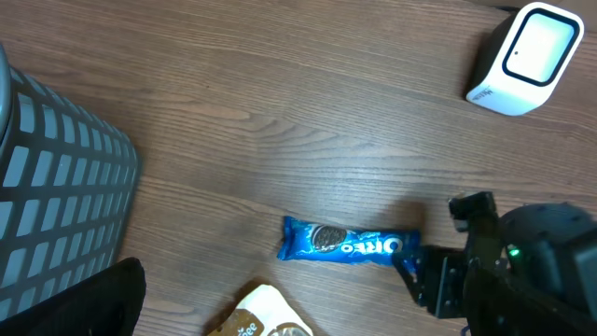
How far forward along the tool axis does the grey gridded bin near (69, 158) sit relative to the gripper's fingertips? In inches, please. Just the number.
5.8
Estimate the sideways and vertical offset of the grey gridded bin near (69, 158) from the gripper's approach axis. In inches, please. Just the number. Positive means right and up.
[-7.2, -1.0]
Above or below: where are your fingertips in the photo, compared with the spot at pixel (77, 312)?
above
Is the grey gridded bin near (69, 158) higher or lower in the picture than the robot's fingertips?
higher
